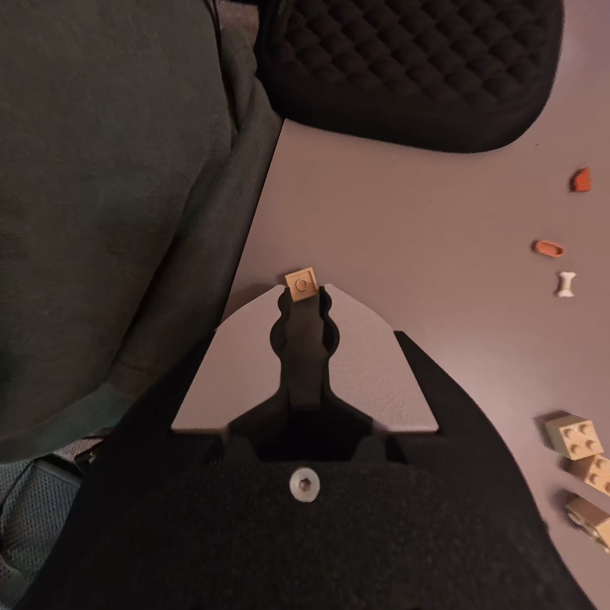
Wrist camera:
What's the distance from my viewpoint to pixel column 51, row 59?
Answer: 8.3 cm, roughly.
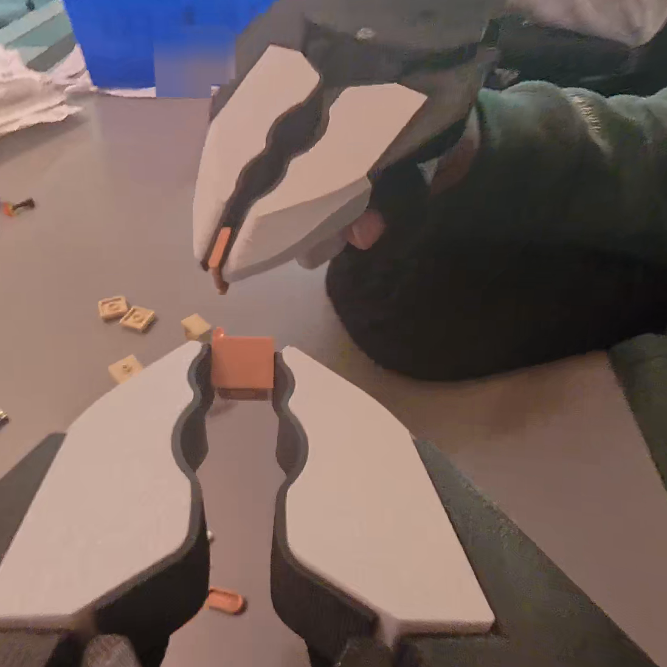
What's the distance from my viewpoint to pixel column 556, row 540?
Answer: 20.8 cm, roughly.
